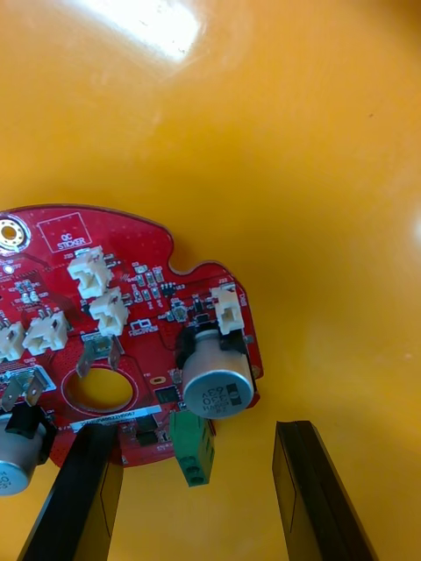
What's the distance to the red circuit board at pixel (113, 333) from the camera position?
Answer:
77 millimetres
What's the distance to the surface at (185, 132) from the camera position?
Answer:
80 millimetres
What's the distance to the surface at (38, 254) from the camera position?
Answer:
75 millimetres
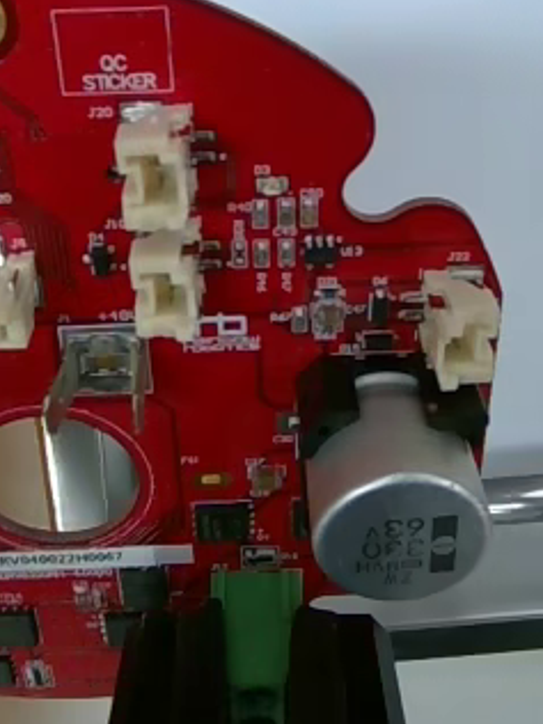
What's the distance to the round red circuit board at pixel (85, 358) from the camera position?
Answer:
106 millimetres
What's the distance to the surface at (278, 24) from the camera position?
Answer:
162 millimetres
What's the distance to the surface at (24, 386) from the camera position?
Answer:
109 millimetres
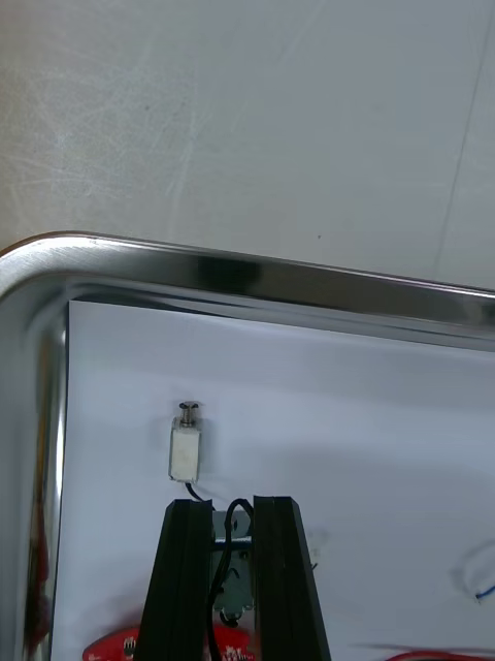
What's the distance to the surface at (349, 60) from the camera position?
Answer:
133 millimetres
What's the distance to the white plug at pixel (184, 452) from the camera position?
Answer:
144 millimetres
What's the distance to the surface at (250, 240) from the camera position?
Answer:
143 millimetres
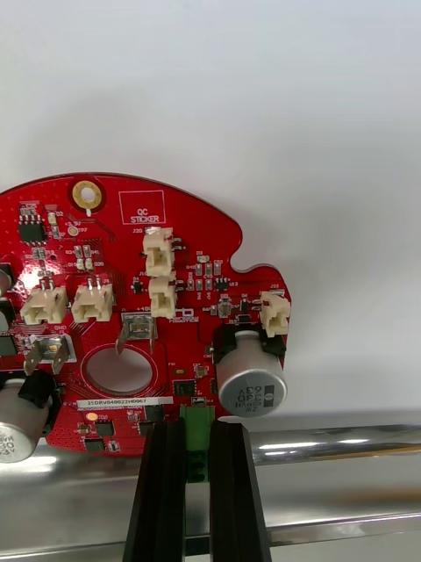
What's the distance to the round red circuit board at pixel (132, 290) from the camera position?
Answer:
100 millimetres
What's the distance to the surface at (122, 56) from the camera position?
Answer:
86 millimetres
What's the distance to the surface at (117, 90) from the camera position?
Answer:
88 millimetres
